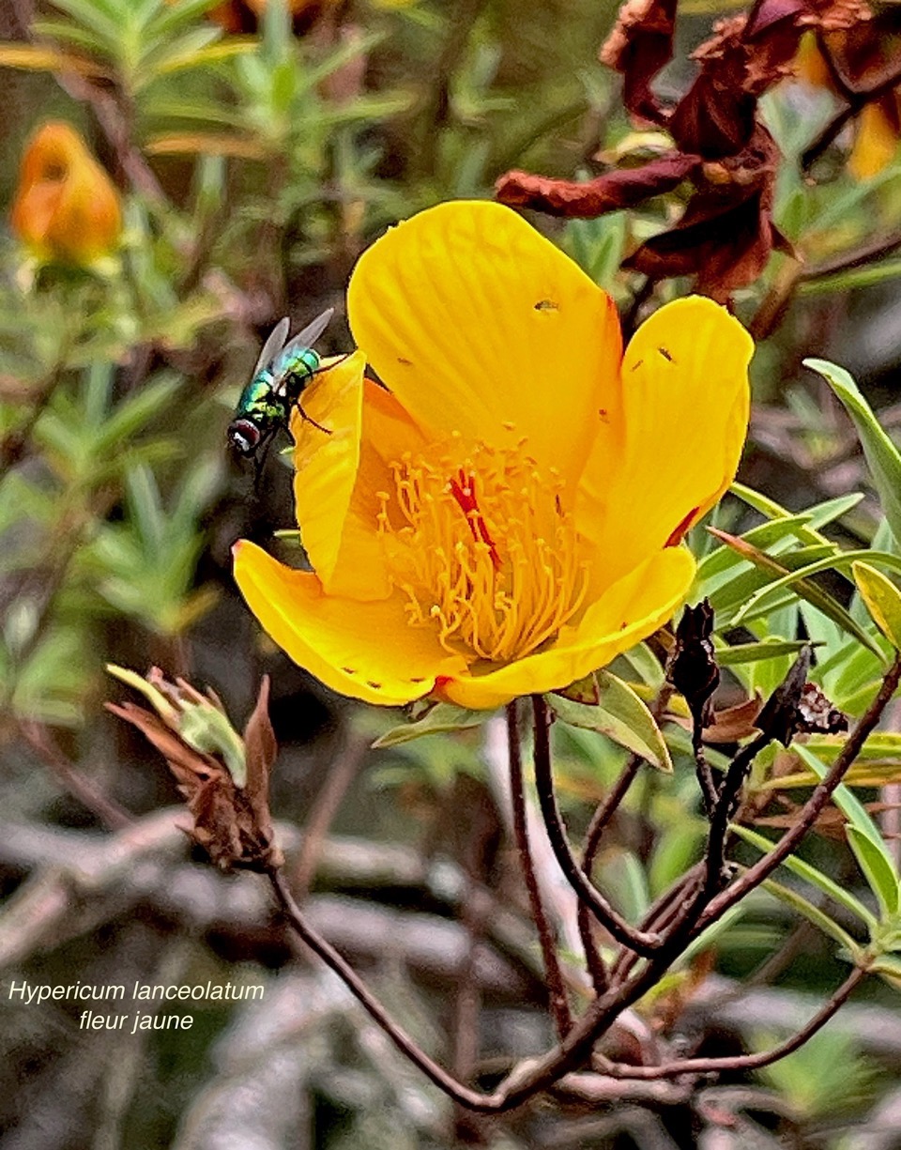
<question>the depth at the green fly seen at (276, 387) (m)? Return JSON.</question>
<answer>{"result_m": 0.133}</answer>
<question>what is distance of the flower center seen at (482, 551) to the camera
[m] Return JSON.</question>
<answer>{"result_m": 0.138}</answer>
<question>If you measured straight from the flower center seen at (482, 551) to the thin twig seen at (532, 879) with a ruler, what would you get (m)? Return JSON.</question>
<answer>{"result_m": 0.023}</answer>
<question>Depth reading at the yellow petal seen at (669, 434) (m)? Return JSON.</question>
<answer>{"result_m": 0.125}</answer>
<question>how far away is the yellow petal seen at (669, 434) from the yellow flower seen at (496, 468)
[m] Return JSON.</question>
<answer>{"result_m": 0.016}</answer>
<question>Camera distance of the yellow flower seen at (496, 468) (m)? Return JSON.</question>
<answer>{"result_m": 0.138}</answer>
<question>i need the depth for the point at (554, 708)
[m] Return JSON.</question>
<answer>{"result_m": 0.121}</answer>
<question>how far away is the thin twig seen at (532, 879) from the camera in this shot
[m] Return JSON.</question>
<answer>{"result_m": 0.130}</answer>
